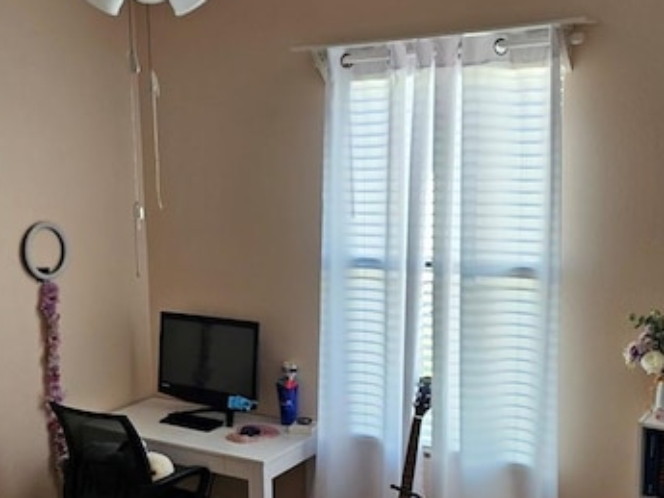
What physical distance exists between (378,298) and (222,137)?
100 centimetres

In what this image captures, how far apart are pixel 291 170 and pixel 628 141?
1.28 m

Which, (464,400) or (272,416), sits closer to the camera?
(464,400)

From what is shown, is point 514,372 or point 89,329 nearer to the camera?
point 514,372

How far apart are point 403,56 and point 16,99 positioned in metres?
1.50

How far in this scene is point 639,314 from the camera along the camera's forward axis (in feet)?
9.28

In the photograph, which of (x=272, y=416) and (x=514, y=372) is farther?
(x=272, y=416)

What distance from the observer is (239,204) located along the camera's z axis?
141 inches

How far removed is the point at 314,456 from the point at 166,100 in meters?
1.69

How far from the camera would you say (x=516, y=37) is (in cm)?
286

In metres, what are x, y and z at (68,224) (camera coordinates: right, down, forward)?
(-1.11, -0.11, 3.46)

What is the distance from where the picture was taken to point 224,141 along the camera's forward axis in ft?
11.8

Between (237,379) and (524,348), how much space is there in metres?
1.19

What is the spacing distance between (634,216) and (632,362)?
472mm

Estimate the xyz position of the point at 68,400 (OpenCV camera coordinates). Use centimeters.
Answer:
(-113, 65, 348)

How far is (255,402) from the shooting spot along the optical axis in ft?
11.5

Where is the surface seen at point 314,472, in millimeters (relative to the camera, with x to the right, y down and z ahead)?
(-73, 914, 3397)

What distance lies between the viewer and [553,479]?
9.60 ft

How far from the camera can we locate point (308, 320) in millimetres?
3461

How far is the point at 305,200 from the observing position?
134 inches

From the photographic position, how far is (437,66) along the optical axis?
299 cm
